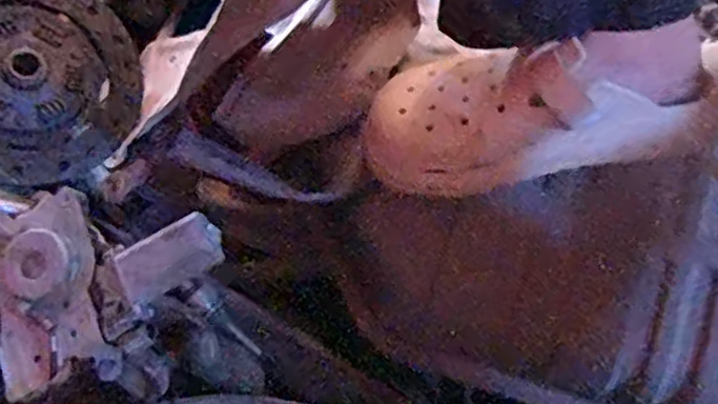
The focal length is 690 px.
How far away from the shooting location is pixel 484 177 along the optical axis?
47.5 cm

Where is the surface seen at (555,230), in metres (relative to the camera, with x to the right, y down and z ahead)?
(0.144, 0.021, 0.509)

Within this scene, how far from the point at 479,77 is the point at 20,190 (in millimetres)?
362

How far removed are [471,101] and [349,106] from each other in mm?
126

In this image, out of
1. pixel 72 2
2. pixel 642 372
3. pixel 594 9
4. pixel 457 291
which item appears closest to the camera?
pixel 594 9

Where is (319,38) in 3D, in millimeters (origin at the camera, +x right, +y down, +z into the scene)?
(-34, -141, 586)

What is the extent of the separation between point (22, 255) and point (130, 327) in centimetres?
8.7

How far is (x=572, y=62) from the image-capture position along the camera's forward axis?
1.417 ft

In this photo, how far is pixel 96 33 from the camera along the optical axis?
0.59 metres

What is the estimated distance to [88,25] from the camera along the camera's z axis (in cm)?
58.4

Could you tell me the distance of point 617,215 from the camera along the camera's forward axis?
1.632ft

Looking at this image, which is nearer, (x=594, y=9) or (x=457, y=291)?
(x=594, y=9)

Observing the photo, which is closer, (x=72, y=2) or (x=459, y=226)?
(x=459, y=226)

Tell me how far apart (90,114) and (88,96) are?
0.01 metres

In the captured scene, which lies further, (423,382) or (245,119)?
(245,119)

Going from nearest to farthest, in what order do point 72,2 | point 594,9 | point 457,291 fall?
point 594,9 → point 457,291 → point 72,2

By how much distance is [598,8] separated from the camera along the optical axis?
434mm

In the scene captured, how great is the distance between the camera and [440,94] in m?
0.48

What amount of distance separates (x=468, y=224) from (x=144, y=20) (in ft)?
1.45

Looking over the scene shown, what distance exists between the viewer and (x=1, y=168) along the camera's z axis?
0.53 meters

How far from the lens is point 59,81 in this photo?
554mm

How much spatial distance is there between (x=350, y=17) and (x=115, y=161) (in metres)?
0.23

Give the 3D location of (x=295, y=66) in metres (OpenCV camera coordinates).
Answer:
(-0.054, -0.116, 0.584)
